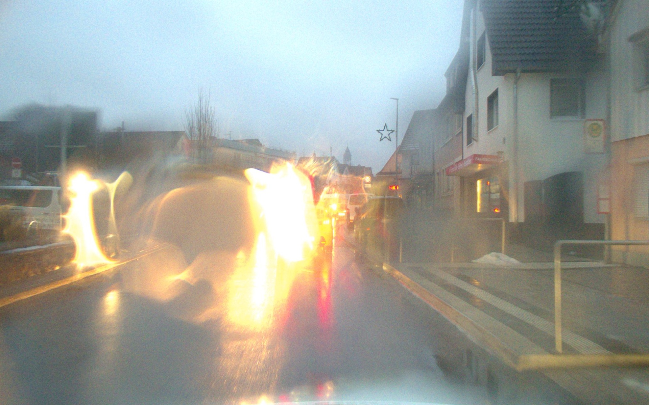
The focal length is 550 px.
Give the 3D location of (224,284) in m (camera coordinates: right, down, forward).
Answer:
(-1.94, 1.49, 10.04)

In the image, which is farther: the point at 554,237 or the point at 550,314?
the point at 554,237

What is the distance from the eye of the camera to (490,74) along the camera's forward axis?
2117 cm

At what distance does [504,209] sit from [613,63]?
6.94 meters

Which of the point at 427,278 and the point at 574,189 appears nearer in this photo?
the point at 427,278

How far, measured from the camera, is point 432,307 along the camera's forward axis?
27.1 ft

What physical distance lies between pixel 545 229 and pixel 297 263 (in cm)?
821

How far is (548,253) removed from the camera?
14.8m

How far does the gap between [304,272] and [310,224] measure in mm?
1369

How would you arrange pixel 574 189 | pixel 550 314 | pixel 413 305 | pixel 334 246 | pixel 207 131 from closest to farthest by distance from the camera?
1. pixel 550 314
2. pixel 413 305
3. pixel 334 246
4. pixel 574 189
5. pixel 207 131

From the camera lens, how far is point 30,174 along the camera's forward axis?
30044mm

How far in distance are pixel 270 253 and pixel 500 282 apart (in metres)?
8.01

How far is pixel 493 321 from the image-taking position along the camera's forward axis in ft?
21.1

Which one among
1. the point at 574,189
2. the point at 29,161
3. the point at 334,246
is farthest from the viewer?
the point at 29,161

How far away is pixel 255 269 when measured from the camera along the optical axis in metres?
12.4

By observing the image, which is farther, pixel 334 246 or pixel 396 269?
pixel 334 246

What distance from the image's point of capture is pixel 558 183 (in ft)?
56.8

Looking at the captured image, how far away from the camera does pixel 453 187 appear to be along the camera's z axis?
3151cm

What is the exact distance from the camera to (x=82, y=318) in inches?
284

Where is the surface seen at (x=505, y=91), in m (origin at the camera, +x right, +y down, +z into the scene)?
(6.02, -3.53, 18.76)

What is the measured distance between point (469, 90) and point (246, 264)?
1565 centimetres

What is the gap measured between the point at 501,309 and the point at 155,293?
18.2 ft

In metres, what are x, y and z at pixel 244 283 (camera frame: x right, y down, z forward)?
(-1.57, 1.48, 10.03)
